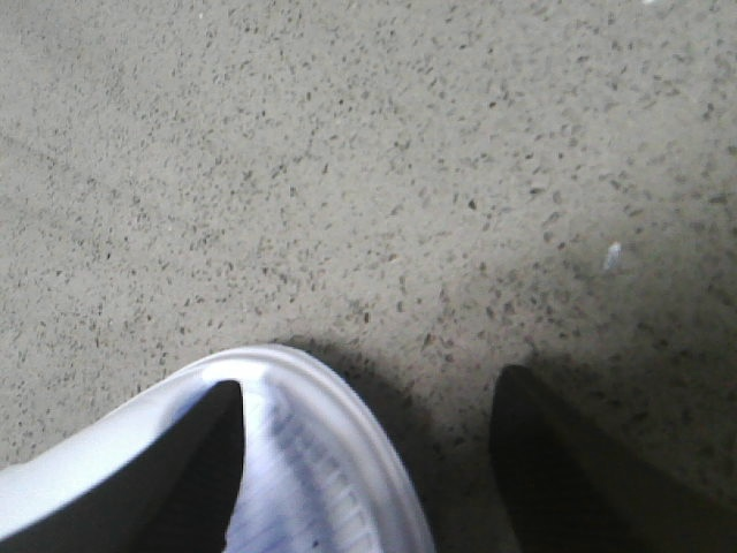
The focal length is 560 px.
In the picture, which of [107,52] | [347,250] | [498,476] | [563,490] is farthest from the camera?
[107,52]

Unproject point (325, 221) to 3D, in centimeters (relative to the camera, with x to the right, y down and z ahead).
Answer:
(-1.5, -1.3, 17.6)

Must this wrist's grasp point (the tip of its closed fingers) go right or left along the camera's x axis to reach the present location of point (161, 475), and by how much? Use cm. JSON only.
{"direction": "left", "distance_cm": 3.0}

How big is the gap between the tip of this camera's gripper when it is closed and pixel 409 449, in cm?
3.0

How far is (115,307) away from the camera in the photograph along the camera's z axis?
215mm

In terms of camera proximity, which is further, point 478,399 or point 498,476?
point 478,399

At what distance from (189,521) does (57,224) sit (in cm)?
21.2

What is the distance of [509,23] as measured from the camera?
0.16m

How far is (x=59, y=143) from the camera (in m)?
0.27

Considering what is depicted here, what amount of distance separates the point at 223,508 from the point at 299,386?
1.74 inches

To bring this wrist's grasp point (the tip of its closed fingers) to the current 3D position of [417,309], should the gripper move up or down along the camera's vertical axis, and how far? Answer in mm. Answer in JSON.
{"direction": "up", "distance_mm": 20}

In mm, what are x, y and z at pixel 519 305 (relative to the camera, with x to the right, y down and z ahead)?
(36, 10, 138)

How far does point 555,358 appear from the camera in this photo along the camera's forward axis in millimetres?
131

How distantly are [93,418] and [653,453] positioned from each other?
0.594 feet

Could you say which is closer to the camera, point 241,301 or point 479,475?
point 479,475

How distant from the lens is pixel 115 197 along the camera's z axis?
23.6 cm

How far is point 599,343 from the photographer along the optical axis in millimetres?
127

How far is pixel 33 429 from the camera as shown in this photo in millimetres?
219

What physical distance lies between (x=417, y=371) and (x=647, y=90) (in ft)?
0.29

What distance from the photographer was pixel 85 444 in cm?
14.9

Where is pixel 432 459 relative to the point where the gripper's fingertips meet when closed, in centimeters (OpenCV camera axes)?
(1.4, 1.6, 2.1)

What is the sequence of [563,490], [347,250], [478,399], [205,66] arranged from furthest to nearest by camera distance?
[205,66] → [347,250] → [478,399] → [563,490]

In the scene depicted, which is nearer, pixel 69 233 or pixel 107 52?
pixel 69 233

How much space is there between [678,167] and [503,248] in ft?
0.14

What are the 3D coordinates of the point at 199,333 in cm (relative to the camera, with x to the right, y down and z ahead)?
(-5.8, 2.3, 19.0)

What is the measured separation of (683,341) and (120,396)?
0.18 metres

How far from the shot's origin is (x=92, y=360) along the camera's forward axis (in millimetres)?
213
